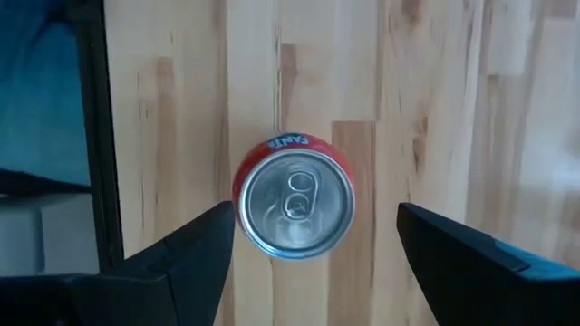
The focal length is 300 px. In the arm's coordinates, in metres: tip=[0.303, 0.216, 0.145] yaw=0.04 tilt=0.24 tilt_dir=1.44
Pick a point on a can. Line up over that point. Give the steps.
Can: at (293, 188)
Going straight down, the gripper lands at: (315, 195)
Error right in the picture: about -0.011 m
Error up in the picture: about 0.003 m
Picture right, in the arm's axes = (cos(yaw), sin(yaw)) = (cos(0.04), sin(0.04)) = (0.999, 0.040)
Picture up, in the arm's axes = (-sin(yaw), cos(yaw)) = (-0.040, 0.999)
Move = error right * picture right + error up * picture up = -0.011 * (0.999, 0.040) + 0.003 * (-0.040, 0.999) = (-0.011, 0.003) m
Goal = tip + move = (0.303, 0.216) + (-0.011, 0.003) = (0.292, 0.219) m
Distance to move = sqrt((-0.011)^2 + 0.003^2) = 0.011 m
Lined up to begin with (within 0.02 m)? 0.011 < 0.02, so yes
